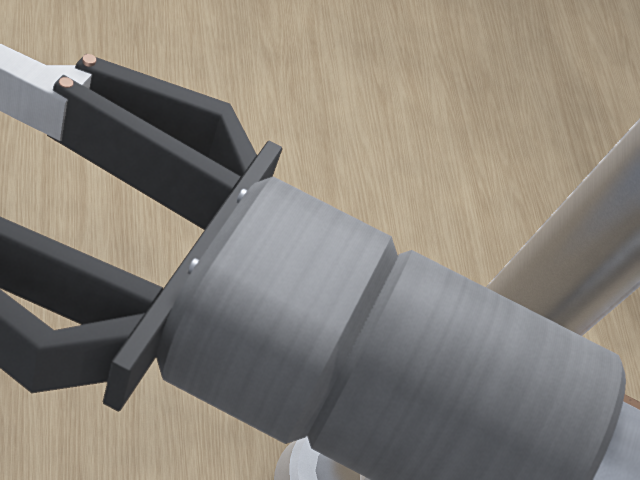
* **closer one (the point at (482, 350), the point at (530, 298)):** The point at (482, 350).
* **closer one (the point at (303, 464), the point at (216, 169)):** The point at (216, 169).
* **closer one (the point at (49, 188), the point at (381, 238)):** The point at (381, 238).
* **the point at (389, 331) distance from viewpoint:** 0.304 meters.
* **distance between the point at (389, 331) and the point at (303, 464):** 0.388 meters.
